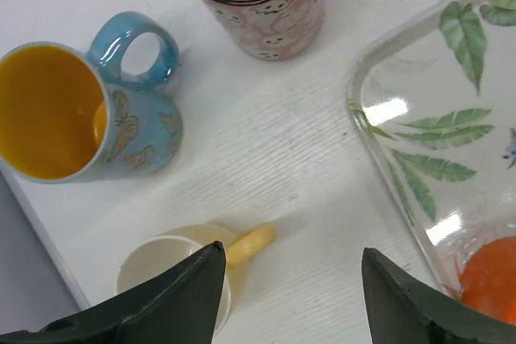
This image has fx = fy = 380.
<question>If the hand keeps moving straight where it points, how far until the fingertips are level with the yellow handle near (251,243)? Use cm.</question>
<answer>6.0 centimeters</answer>
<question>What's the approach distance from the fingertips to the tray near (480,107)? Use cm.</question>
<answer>18.4 centimeters</answer>
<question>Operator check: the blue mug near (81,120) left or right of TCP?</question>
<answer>left</answer>
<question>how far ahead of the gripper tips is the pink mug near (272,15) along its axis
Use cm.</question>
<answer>15.4 centimeters</answer>
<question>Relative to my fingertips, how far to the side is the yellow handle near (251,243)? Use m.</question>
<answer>left 0.030 meters</answer>
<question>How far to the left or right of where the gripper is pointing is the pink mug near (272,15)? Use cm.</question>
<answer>left 1.6 centimeters</answer>
